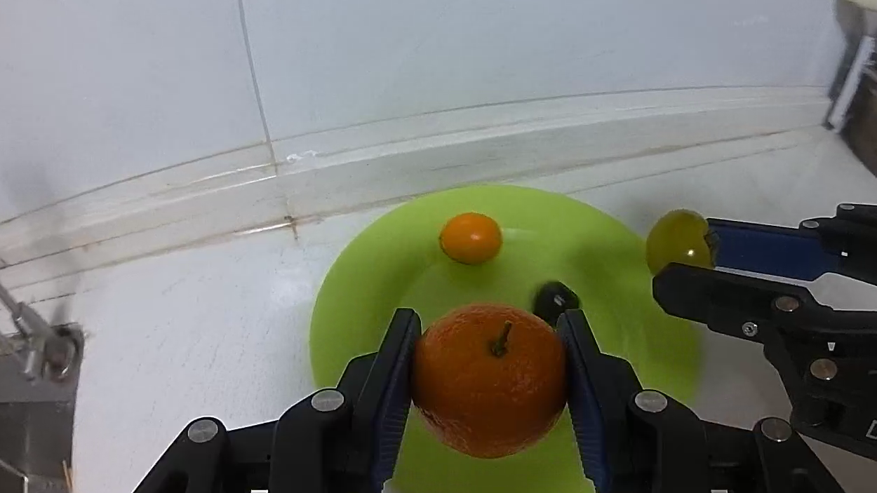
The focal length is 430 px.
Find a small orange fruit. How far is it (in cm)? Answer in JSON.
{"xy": [470, 237], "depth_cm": 25.9}
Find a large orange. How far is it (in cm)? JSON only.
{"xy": [489, 379], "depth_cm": 8.8}
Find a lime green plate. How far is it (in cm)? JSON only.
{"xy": [367, 288], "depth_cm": 24.1}
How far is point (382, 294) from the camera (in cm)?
24.2
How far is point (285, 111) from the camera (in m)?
0.254
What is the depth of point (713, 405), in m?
0.209
